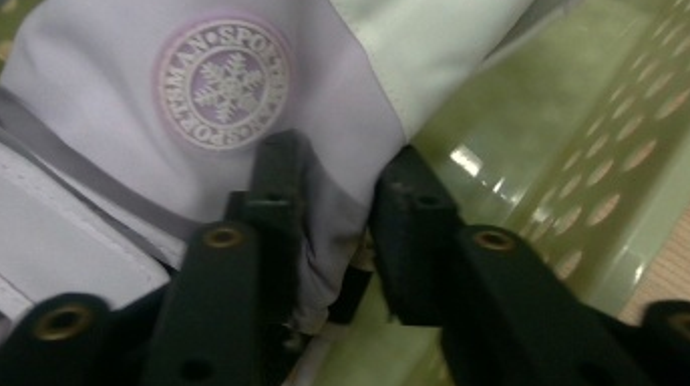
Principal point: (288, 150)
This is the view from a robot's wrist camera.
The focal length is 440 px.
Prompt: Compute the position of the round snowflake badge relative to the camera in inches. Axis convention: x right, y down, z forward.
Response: [-0.5, -0.7, 3.6]

